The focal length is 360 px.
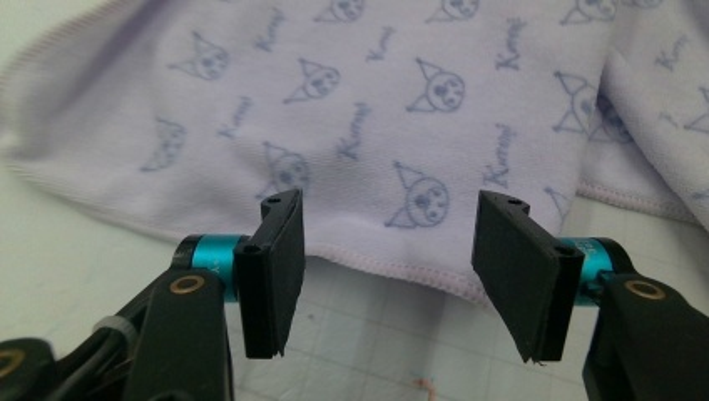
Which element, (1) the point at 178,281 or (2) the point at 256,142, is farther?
(2) the point at 256,142

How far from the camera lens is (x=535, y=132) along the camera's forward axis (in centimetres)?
15.7

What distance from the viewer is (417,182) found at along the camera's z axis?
160 mm

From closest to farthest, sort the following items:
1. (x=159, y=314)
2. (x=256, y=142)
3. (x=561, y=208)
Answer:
(x=159, y=314)
(x=561, y=208)
(x=256, y=142)

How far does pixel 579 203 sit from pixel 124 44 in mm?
242

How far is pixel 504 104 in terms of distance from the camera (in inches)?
6.42

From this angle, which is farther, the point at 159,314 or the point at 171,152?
the point at 171,152

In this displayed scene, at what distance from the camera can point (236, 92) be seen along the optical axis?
0.591 feet

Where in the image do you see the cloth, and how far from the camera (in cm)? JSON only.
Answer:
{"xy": [377, 101], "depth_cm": 17.1}

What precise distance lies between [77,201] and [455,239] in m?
0.173

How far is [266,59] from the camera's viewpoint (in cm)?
18.4

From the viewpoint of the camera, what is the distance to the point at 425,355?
14.7 centimetres

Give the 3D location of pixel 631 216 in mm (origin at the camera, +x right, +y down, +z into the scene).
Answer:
(125, 7, 163)

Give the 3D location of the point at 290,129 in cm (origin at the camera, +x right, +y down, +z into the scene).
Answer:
(-3.0, -3.3, 17.1)

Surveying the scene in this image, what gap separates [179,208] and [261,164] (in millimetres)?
42

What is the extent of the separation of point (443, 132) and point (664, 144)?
0.103 metres

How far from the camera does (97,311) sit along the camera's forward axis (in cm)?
15.4

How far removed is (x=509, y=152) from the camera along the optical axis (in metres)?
0.158
